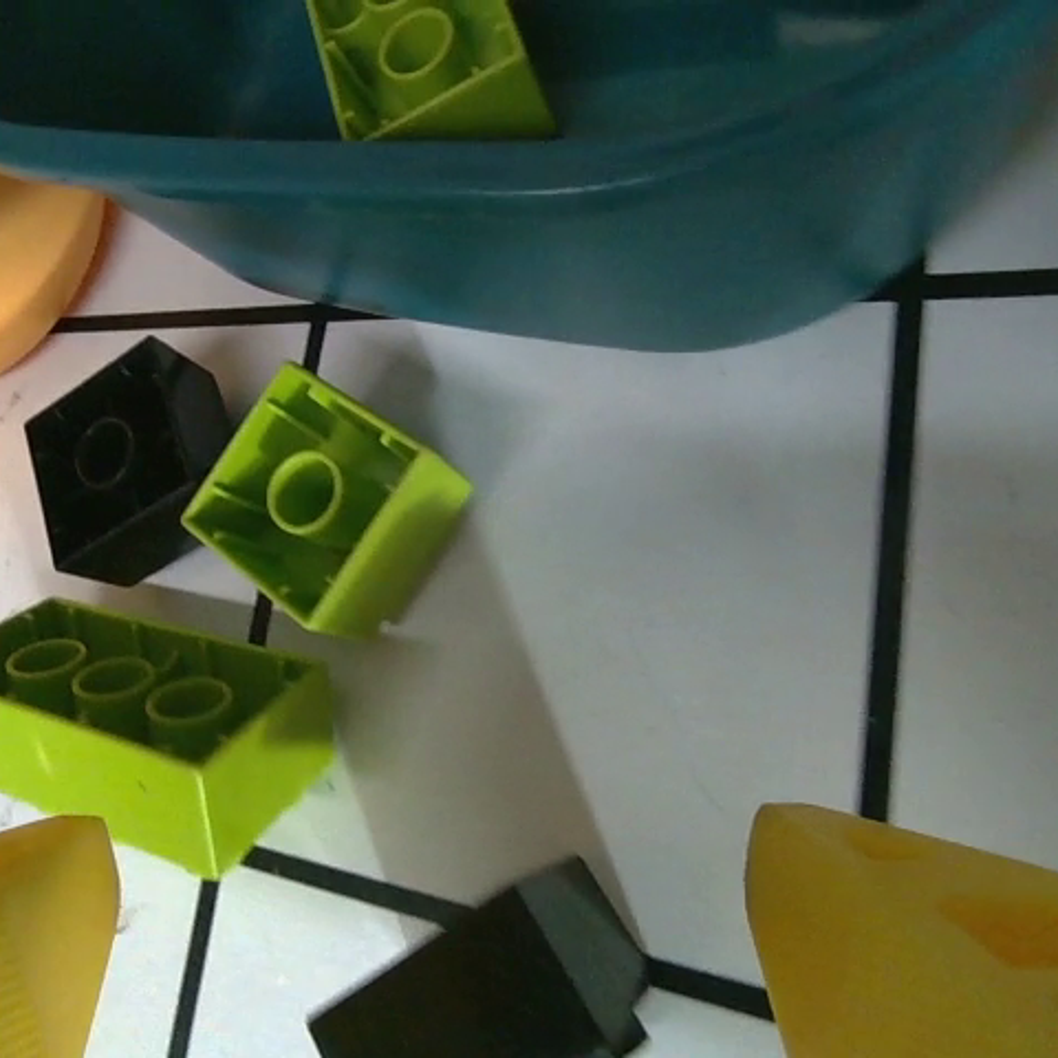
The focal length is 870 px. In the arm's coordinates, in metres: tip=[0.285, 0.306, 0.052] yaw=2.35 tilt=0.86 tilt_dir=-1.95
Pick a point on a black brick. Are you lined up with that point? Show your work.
Black brick: at (479, 975)
Spot straight below the gripper: (542, 844)
Error right in the picture ~ -0.001 m
Error up in the picture ~ -0.013 m
Picture right, in the arm's axes = (cos(yaw), sin(yaw)) = (cos(2.35), sin(2.35)) = (-0.703, 0.711)
Picture up, in the arm's axes = (-sin(yaw), cos(yaw)) = (-0.711, -0.703)
Move = error right * picture right + error up * picture up = -0.001 * (-0.703, 0.711) + (-0.013) * (-0.711, -0.703) = (0.010, 0.008) m
Target = tip + move = (0.285, 0.306) + (0.010, 0.008) = (0.295, 0.314) m
Length of the move = sqrt(0.010**2 + 0.008**2) = 0.013 m
Lined up (within 0.02 m)? 0.013 < 0.02, so yes
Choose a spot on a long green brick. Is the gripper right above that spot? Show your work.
Long green brick: at (124, 748)
Spot straight below the gripper: (542, 844)
Error right in the picture ~ -0.047 m
Error up in the picture ~ 0.014 m
Picture right, in the arm's axes = (cos(yaw), sin(yaw)) = (cos(2.35), sin(2.35)) = (-0.703, 0.711)
Picture up, in the arm's axes = (-sin(yaw), cos(yaw)) = (-0.711, -0.703)
Move = error right * picture right + error up * picture up = -0.047 * (-0.703, 0.711) + 0.014 * (-0.711, -0.703) = (0.023, -0.043) m
Target = tip + move = (0.285, 0.306) + (0.023, -0.043) = (0.308, 0.263) m
Length of the move = sqrt(0.023**2 + (-0.043)**2) = 0.049 m
Lined up (within 0.02 m)? 0.049 >= 0.02, so no
